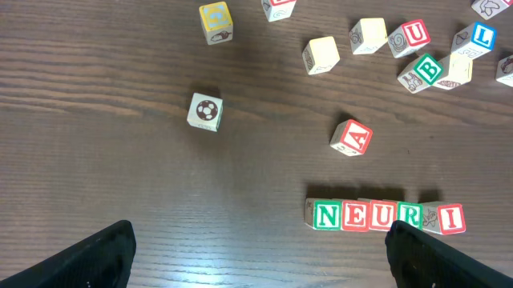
1. State the gripper-frame displacement from the fingertips to the block at (214, 12). A rough figure will do.
47mm to the left, 77mm up and 240mm forward
2. if the hand moves 60mm straight ahead, does it still fall short of the red-faced cube at (355, 208)
True or false?
true
3. On which side, left or right, of the fingers is the red-faced cube at (355, 208)?
right
